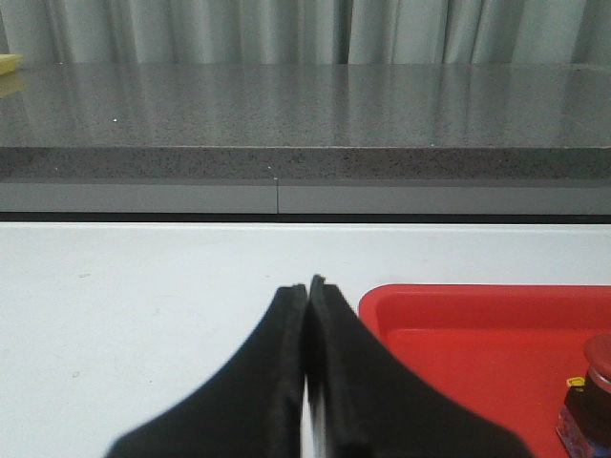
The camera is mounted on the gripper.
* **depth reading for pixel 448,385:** 34cm.
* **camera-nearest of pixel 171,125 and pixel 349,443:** Pixel 349,443.
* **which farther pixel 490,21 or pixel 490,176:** Pixel 490,21.
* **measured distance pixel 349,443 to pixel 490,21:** 114cm.
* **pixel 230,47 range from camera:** 112cm.
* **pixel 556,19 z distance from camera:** 106cm.
